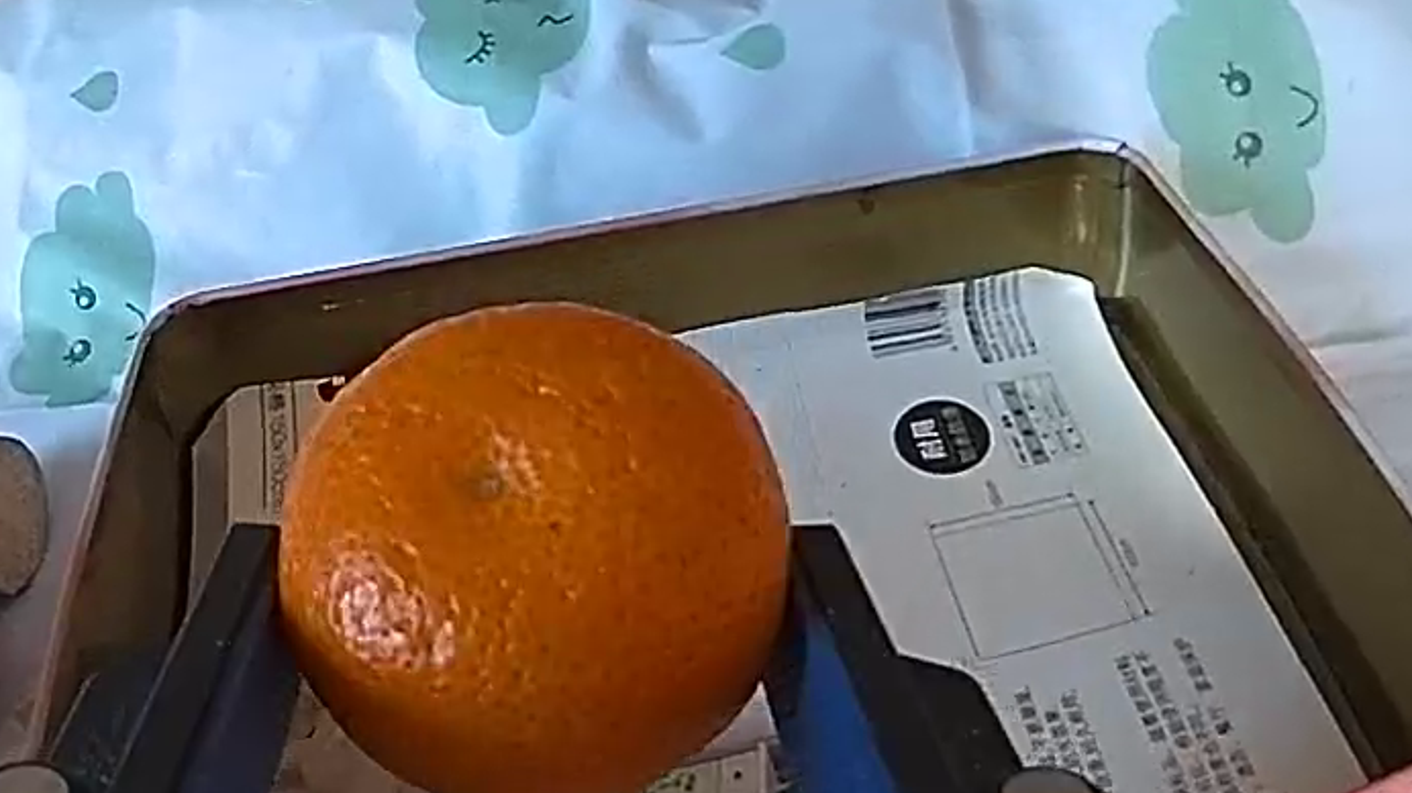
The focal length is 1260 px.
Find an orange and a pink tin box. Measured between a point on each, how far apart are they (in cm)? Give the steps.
Orange: at (535, 526), depth: about 10.0 cm
Pink tin box: at (1376, 610), depth: about 15.5 cm
Offset across the image: about 13.5 cm
Depth offset = 15.5 - 10.0 = 5.5 cm
Distance = sqrt(offset across the image^2 + depth offset^2) = sqrt(13.5^2 + 5.5^2) = 14.6 cm
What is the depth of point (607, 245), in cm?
24.0
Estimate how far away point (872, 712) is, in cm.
8.4
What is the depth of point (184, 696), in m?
0.09
